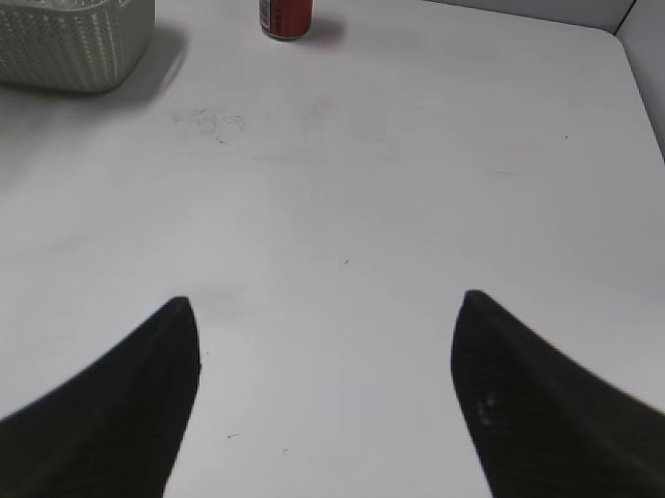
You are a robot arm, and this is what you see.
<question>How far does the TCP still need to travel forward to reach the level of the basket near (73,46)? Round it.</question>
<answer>13 inches</answer>
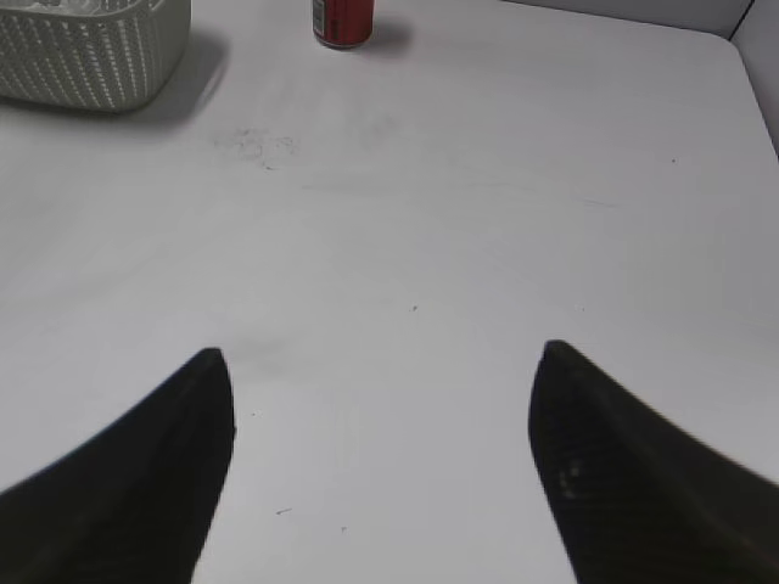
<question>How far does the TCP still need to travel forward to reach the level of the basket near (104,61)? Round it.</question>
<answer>13 inches</answer>
